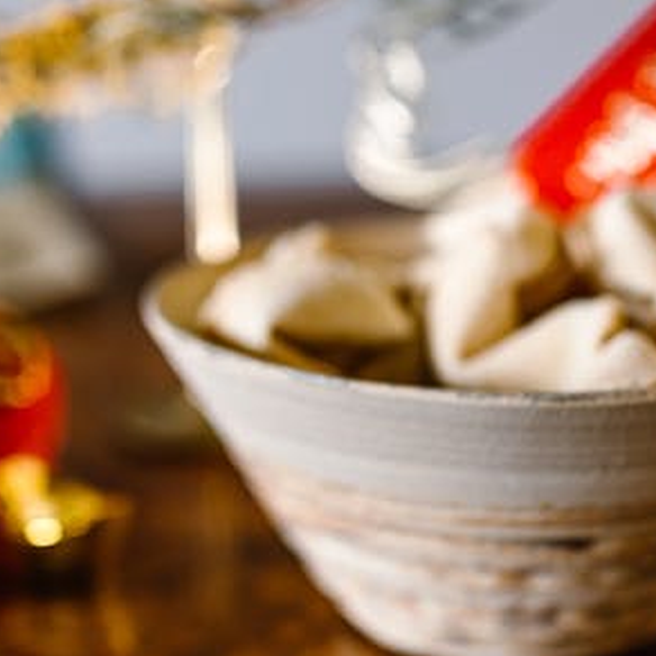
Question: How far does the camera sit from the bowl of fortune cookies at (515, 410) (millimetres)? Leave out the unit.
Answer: 544

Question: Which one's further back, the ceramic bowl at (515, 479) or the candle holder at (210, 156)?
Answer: candle holder

